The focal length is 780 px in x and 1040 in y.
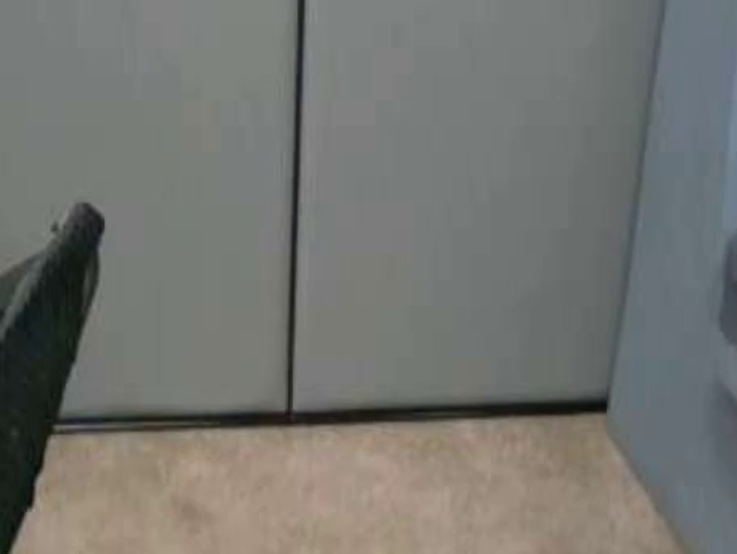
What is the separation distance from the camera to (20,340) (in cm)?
9.8

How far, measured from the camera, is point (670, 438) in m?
0.841

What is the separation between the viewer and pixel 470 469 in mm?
911

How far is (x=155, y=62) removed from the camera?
2.682ft

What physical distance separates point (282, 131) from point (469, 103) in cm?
21.1

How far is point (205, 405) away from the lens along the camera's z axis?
0.934m

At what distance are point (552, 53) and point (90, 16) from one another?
49.7 centimetres

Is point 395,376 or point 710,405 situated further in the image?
point 395,376

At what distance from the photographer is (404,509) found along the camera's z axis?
2.769ft

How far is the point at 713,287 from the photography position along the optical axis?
75.6 centimetres

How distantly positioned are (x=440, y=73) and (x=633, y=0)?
0.226m

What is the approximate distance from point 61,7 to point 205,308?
28.5 cm

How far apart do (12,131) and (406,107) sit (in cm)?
41.8

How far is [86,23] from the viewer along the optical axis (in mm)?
796

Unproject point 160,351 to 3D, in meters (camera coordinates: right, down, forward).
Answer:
(-0.240, 0.064, 0.906)

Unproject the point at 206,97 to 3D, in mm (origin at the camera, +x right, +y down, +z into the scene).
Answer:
(-172, -145, 837)

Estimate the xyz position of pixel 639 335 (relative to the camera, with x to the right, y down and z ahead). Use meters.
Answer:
(0.315, 0.050, 0.904)

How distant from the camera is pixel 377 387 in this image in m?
0.968

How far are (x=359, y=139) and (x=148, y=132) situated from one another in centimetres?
22.8
